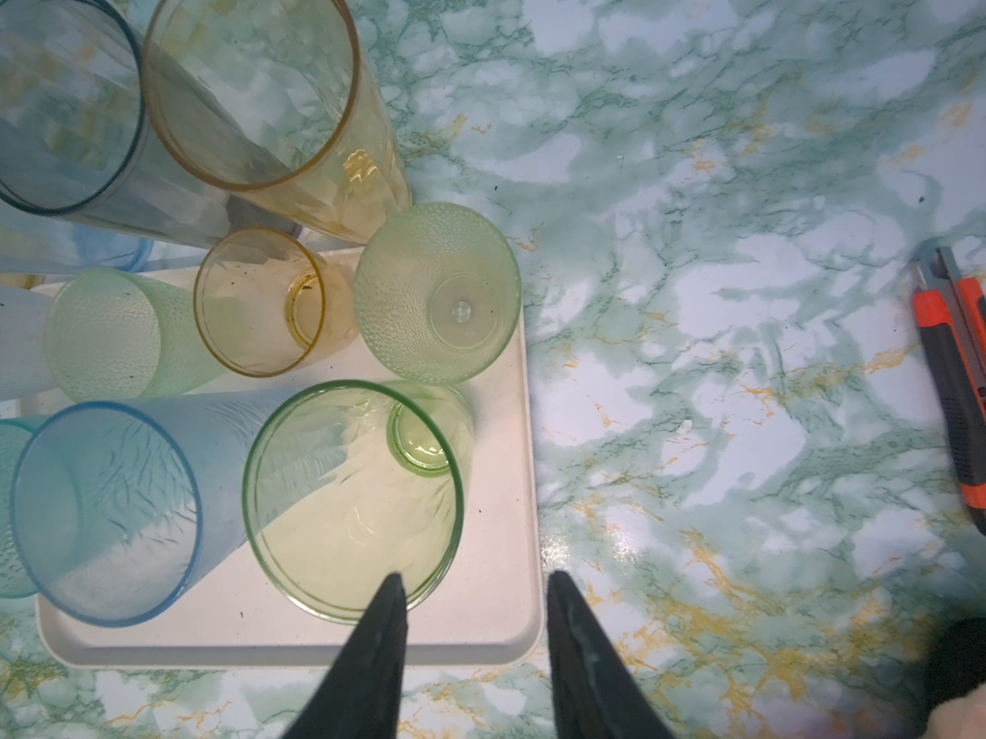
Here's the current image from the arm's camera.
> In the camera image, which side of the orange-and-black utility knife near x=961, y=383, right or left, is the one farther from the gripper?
right
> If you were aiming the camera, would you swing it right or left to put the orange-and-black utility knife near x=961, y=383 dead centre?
right
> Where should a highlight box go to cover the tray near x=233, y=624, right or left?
left
